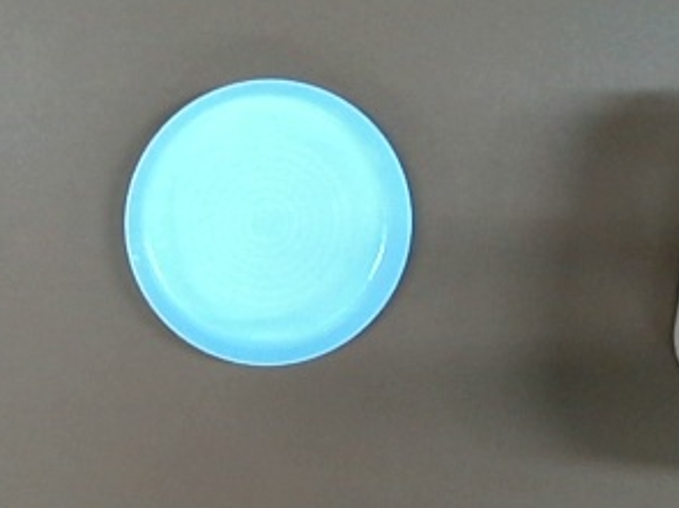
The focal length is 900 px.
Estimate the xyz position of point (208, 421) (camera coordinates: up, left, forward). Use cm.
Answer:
(-11.6, 9.1, 60.4)

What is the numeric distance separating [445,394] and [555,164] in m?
0.17

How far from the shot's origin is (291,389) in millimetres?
611

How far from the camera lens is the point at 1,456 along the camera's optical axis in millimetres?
584

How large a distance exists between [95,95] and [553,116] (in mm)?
304

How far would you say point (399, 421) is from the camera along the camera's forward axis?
62.6cm

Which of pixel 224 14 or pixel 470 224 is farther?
pixel 470 224

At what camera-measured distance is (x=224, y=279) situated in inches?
23.27

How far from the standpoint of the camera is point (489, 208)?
2.034 feet

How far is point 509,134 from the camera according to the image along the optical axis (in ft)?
2.02

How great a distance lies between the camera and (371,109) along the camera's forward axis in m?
0.60

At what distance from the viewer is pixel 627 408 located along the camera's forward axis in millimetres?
650

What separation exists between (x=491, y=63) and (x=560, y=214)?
0.369 feet

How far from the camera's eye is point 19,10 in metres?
0.56

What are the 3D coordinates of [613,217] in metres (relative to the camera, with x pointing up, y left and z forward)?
(0.024, -0.183, 0.634)

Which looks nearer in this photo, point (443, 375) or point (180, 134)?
point (180, 134)

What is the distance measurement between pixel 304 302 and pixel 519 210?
15.7cm

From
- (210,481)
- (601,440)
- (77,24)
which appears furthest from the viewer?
(601,440)

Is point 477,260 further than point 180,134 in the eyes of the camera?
Yes

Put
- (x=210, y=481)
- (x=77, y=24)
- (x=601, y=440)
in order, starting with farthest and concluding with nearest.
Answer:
(x=601, y=440) → (x=210, y=481) → (x=77, y=24)

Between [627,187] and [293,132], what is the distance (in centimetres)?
23.0

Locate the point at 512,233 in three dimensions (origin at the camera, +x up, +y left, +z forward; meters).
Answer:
(0.013, -0.114, 0.624)

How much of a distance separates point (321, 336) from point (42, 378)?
191 mm
